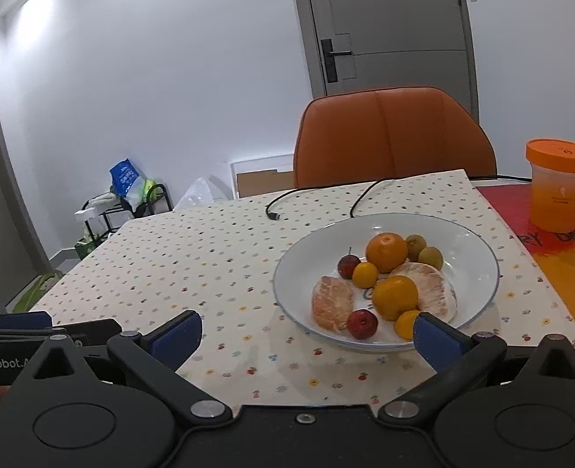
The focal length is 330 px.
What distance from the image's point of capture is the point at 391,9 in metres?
1.334

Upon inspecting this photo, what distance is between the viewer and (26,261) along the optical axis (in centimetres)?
221.7

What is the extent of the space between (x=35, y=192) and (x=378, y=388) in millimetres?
3035

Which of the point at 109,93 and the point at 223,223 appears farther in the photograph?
the point at 109,93

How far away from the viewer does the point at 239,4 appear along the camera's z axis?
4.741 feet

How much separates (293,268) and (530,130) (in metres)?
1.225

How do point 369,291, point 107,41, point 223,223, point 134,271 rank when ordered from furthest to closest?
point 107,41
point 223,223
point 134,271
point 369,291

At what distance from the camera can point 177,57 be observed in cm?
162.2

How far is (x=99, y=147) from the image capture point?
1.954 m

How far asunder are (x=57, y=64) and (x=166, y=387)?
2617 mm

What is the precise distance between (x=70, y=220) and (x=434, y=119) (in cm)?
267.0

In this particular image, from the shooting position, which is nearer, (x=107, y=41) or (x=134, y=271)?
(x=134, y=271)

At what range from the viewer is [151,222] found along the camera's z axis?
638mm

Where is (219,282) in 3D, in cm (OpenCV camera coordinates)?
(-8.1, 5.7, 38.9)

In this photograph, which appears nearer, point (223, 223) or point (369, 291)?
point (369, 291)

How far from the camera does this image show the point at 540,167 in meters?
0.316

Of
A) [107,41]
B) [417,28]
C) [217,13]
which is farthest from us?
[107,41]

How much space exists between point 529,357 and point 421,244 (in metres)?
0.265

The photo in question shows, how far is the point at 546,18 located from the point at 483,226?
0.943m

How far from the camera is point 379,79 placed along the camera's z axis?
1517mm

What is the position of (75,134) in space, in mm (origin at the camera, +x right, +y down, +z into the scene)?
(-1520, -704, 1935)

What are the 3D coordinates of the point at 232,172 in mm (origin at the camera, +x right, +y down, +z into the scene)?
(-316, -353, 1870)

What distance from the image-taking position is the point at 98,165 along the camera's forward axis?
2018 mm
